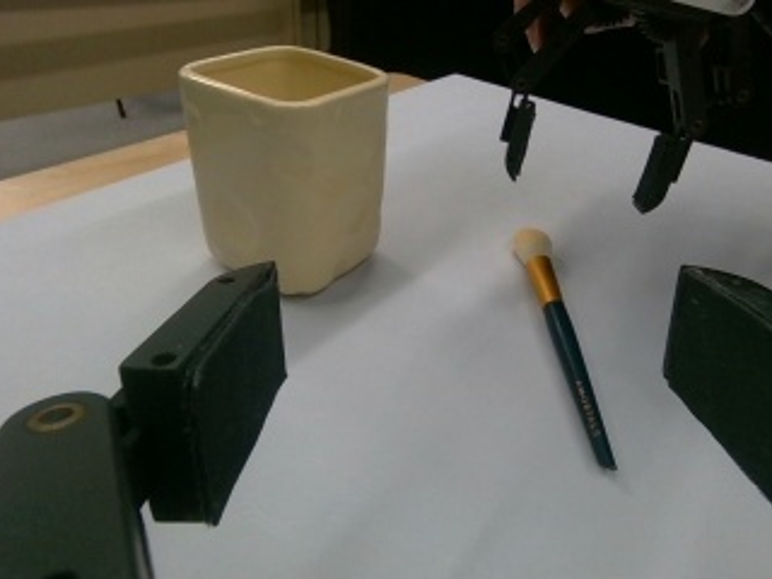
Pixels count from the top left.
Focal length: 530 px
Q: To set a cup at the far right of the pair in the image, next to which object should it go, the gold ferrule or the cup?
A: The gold ferrule
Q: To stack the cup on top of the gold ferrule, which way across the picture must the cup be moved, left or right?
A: Right
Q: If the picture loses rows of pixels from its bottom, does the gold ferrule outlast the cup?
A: No
